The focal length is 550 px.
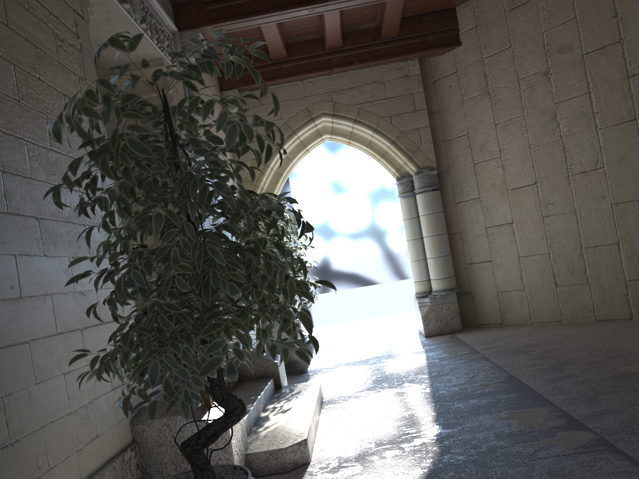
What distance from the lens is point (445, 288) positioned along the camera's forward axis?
5822mm

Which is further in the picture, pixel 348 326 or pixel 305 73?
pixel 348 326

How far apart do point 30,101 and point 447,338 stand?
443 cm

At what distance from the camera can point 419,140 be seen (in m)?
5.87

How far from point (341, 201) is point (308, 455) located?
5.49m

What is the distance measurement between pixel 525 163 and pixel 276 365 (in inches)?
127

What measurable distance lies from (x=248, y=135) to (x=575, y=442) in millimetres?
1852

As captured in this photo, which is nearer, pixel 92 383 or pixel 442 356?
pixel 92 383

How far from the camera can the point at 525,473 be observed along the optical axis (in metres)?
2.08

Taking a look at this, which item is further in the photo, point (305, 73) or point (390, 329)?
point (390, 329)

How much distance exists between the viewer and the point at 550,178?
5203 mm

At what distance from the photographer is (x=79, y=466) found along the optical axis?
1903mm

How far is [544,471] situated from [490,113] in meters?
4.28

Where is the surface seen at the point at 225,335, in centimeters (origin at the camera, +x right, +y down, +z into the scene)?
(-24, 18, 139)

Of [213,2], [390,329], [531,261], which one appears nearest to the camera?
[213,2]

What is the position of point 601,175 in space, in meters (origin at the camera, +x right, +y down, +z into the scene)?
(2.49, -0.79, 4.87)

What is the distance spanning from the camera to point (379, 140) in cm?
596

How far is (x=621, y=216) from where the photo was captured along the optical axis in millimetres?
4791

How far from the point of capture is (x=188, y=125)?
1801 mm

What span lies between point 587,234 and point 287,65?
3.41m

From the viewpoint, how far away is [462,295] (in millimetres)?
6070

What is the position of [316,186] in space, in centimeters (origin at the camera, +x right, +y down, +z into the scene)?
(-4, -111, 780)

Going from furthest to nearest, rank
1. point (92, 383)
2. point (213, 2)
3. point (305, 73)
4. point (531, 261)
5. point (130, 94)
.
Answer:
1. point (305, 73)
2. point (531, 261)
3. point (213, 2)
4. point (92, 383)
5. point (130, 94)
